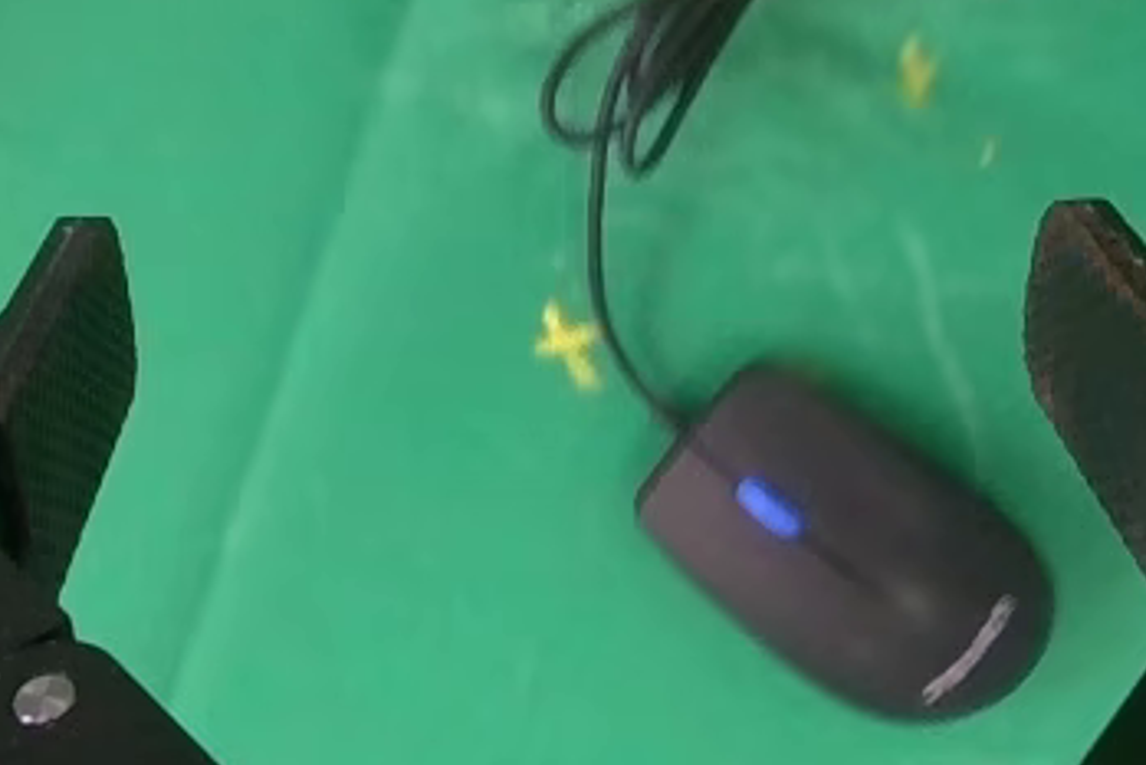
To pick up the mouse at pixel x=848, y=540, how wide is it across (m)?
around 0.056 meters
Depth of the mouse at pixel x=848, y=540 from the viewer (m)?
around 0.321 meters
